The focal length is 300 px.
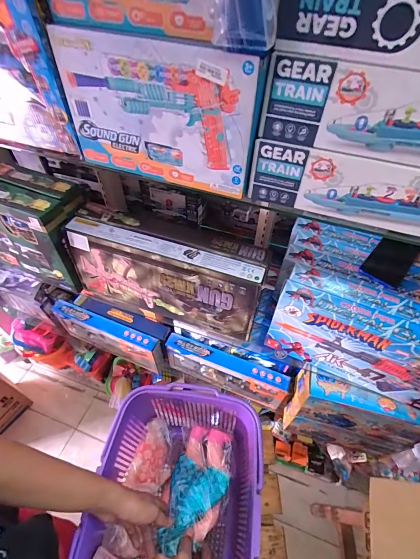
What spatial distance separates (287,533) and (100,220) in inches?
50.76

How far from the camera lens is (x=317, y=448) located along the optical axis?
1.13 metres

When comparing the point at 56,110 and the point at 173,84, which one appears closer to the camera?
the point at 173,84

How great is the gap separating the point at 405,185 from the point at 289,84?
0.16 metres

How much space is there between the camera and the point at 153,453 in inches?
26.06

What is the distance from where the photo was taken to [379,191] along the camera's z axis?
1.120 feet

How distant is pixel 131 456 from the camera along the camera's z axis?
641 mm

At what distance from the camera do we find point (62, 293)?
39.59 inches

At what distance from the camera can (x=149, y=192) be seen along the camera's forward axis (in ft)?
3.04

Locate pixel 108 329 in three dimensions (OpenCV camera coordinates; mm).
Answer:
(-301, 148, 899)

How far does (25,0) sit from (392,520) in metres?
0.80

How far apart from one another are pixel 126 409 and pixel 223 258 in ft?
1.18

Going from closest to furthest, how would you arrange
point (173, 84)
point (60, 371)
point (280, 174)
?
1. point (173, 84)
2. point (280, 174)
3. point (60, 371)

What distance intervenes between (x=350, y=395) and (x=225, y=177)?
54.9 cm

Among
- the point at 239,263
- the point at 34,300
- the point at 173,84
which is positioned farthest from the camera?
the point at 34,300

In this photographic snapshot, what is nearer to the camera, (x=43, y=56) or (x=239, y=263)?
(x=43, y=56)

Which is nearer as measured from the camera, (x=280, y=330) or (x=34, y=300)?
(x=280, y=330)

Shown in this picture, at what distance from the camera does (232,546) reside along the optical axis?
63.1 centimetres

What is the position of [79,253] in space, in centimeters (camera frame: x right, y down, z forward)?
(-29.6, -5.9, 68.6)

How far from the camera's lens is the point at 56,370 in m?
1.49

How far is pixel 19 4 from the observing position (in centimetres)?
32.0

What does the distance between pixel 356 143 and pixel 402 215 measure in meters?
0.10

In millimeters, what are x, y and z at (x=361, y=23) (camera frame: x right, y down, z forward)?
(127, -214, 253)
